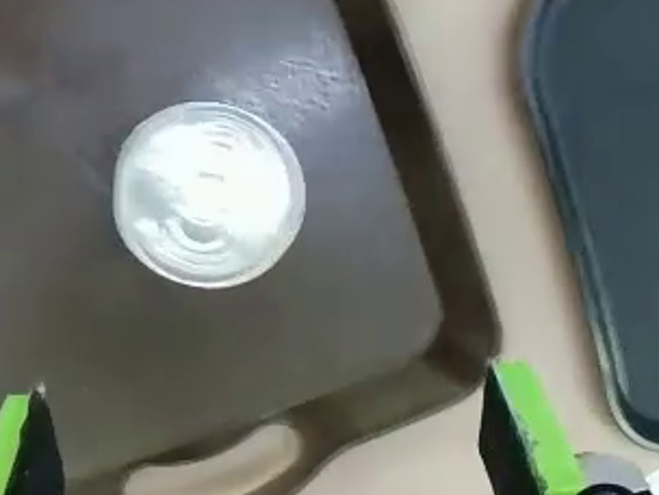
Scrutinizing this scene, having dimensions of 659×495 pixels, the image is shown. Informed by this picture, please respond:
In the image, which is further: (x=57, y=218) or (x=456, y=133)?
(x=456, y=133)

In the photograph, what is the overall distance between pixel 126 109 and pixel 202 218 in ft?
0.420

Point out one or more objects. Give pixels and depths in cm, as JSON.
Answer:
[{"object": "cans", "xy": [209, 196], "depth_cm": 21.3}]

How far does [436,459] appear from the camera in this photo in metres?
0.375

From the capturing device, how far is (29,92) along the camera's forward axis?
31.2 cm

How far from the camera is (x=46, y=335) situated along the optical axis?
0.334 meters

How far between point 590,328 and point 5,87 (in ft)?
0.972

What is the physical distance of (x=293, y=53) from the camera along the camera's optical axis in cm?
32.8

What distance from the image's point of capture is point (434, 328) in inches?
14.32

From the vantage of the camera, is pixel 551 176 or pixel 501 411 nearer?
pixel 501 411

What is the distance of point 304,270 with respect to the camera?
1.140 ft

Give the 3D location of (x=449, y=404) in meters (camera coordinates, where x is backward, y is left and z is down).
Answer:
(-0.349, -0.055, 0.071)

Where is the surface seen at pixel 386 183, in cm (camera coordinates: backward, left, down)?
(-34.6, -2.6, -2.8)

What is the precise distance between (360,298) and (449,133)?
0.084 metres

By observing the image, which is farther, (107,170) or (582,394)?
(582,394)

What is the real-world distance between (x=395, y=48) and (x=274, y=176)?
136 millimetres

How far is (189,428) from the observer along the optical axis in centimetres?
35.4

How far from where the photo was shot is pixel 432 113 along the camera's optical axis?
32.6 centimetres
